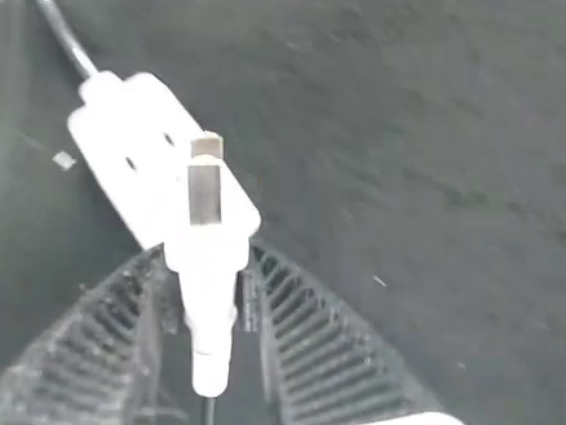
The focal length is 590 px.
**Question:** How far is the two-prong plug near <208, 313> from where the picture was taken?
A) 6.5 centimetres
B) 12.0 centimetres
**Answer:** B

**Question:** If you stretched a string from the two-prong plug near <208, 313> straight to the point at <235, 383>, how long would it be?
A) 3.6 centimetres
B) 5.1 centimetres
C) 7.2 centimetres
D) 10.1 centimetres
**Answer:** B

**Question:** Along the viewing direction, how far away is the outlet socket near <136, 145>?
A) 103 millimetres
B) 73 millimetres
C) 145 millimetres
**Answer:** C

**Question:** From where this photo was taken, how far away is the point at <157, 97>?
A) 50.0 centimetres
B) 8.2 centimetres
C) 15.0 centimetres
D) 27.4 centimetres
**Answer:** C

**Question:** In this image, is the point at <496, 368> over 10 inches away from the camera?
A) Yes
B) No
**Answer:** B

